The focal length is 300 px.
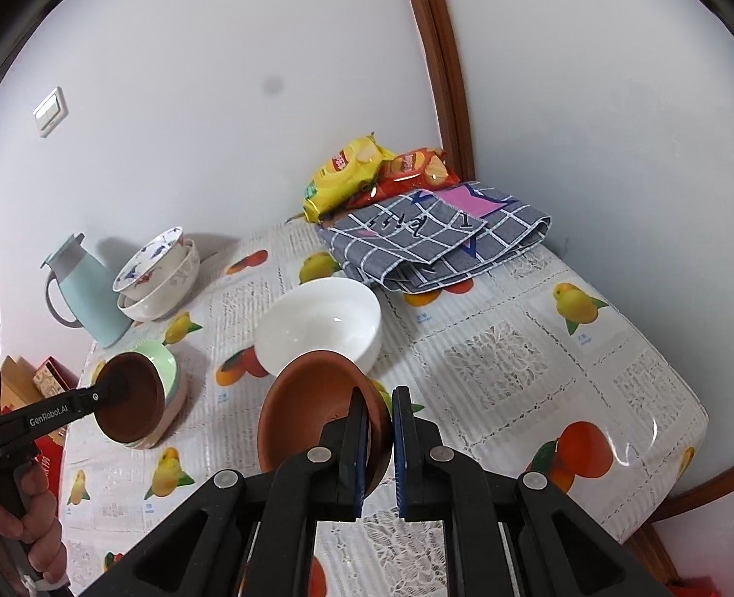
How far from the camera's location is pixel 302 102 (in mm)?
500

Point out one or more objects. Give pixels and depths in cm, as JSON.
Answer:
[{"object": "terracotta bowl", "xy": [315, 411], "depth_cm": 12.3}]

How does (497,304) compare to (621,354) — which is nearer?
(621,354)

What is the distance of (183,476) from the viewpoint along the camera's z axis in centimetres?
23.8

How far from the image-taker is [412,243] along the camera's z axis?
37.2cm

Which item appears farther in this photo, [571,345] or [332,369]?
[571,345]

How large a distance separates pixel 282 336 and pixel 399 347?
0.120 m

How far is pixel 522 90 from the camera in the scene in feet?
1.226

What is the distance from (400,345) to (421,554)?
7.87 inches

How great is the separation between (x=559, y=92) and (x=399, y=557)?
582 millimetres

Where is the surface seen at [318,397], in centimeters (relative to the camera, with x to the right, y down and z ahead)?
(-2.1, 4.2, 12.3)

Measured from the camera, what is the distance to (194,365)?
0.355 meters

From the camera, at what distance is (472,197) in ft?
1.340

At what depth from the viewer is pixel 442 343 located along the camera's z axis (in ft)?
0.957

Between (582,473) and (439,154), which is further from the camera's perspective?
(439,154)

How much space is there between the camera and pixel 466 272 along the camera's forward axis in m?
0.338

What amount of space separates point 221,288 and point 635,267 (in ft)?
2.140

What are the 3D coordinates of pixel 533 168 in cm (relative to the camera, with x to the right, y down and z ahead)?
(29.7, -24.2, 45.1)
